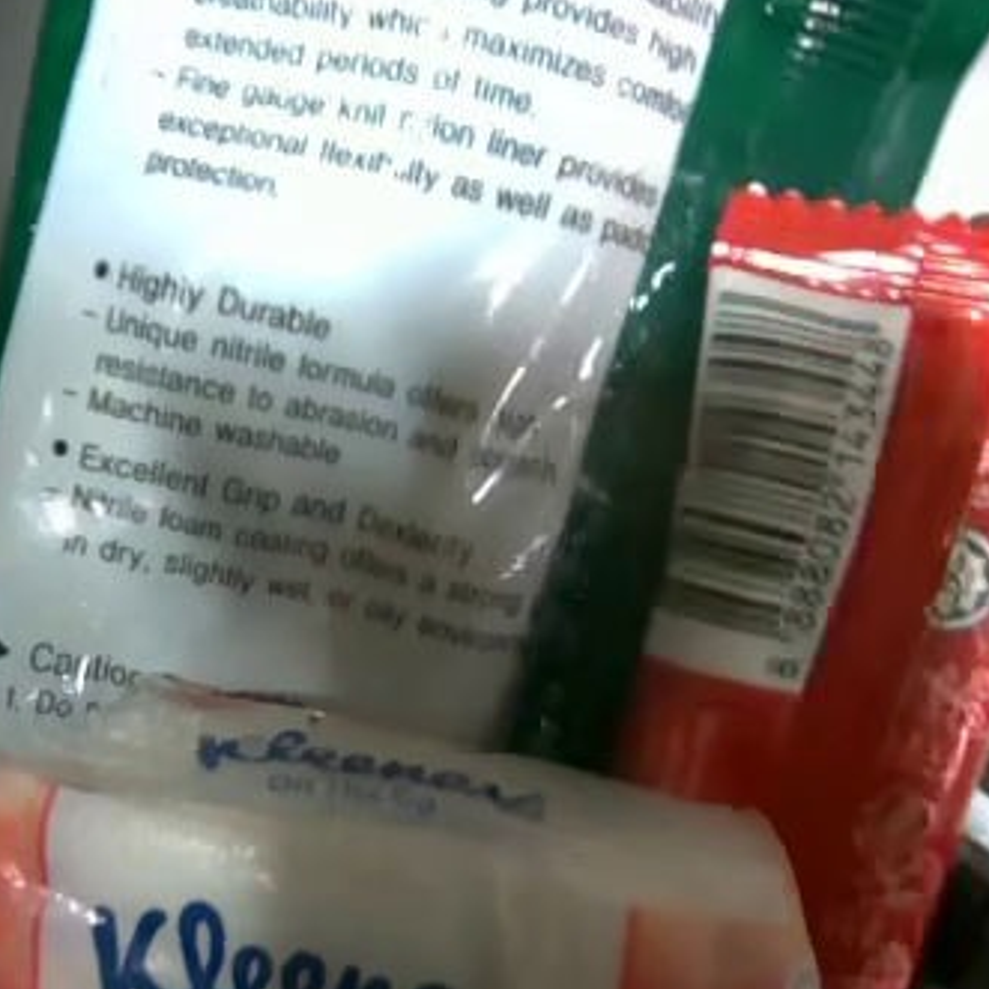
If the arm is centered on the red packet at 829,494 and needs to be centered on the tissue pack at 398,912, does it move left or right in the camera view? left
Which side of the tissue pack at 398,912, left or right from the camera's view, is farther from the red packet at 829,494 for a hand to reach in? left
